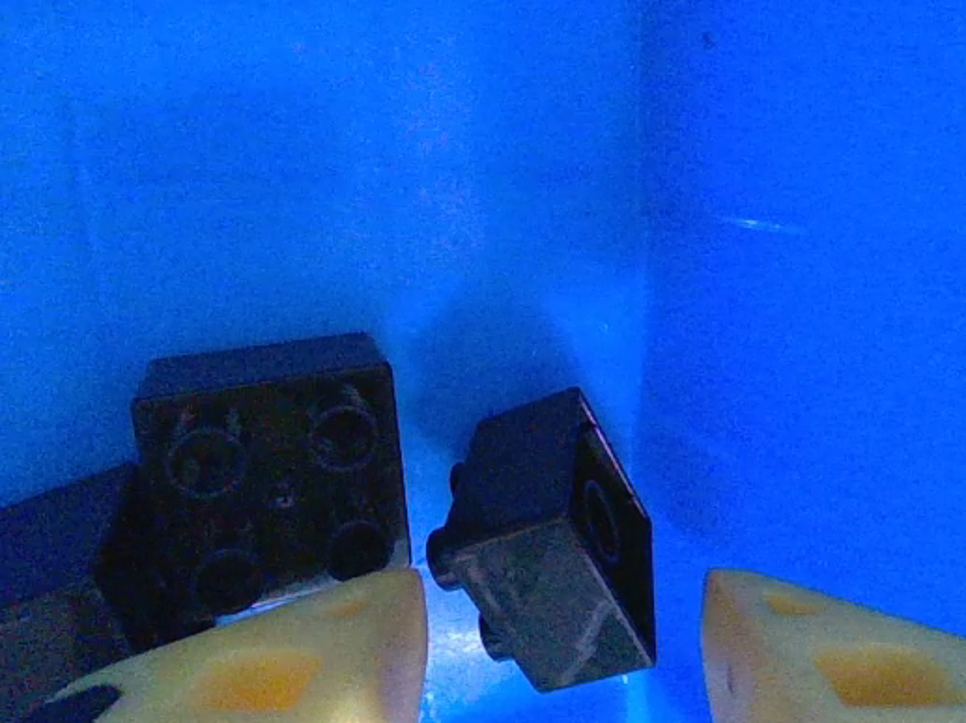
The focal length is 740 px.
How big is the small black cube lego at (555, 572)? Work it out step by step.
Actual span ≈ 4.3 cm
Endpoints: (477, 427), (612, 677)
Span in pixels = √((612 - 477)² + (677 - 427)²) = 284 px
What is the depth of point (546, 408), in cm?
12.2
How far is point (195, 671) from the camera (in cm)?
6.6
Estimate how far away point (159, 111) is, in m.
0.096
